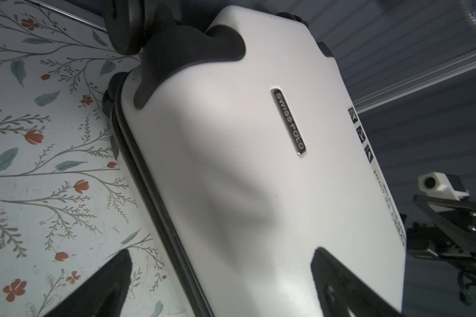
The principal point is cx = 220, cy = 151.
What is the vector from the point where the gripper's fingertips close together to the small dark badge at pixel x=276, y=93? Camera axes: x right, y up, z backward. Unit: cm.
(5.0, 10.1, -6.9)
